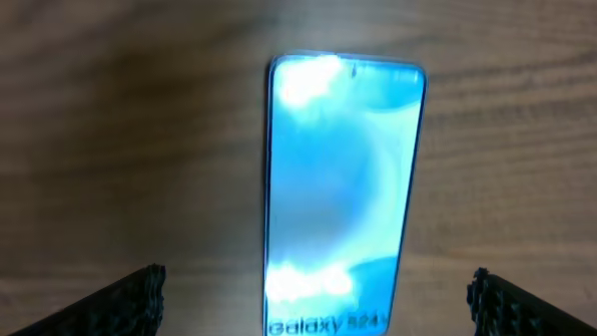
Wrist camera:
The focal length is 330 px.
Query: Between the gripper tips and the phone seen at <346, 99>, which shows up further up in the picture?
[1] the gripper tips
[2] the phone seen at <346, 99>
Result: [2]
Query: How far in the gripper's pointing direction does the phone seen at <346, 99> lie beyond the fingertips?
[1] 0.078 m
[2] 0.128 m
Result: [1]
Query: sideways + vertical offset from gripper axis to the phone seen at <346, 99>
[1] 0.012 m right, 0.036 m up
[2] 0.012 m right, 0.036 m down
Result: [1]
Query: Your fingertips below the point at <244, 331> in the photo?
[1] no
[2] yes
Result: [1]
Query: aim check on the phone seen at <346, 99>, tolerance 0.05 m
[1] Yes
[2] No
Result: [1]
